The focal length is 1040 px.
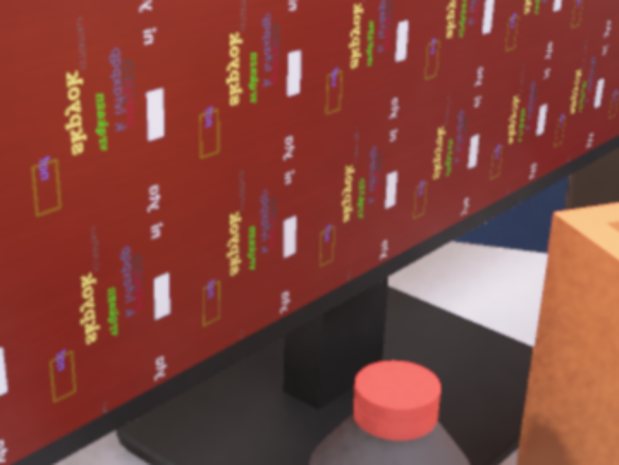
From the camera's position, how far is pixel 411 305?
649 millimetres

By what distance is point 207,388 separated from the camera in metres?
0.561

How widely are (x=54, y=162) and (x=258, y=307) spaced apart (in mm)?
139

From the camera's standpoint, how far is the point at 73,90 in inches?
13.69

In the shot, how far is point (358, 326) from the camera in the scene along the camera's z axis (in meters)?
0.550

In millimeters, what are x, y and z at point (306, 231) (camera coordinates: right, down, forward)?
(-1, 0, 472)

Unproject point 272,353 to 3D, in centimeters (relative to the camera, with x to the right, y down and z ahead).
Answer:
(-2.1, 6.9, 59.4)

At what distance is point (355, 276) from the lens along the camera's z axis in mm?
514

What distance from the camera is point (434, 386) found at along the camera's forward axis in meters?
0.366

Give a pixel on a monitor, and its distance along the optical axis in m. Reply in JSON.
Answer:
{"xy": [184, 143], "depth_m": 0.395}

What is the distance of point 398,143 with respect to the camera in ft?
1.662

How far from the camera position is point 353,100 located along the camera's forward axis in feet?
1.535
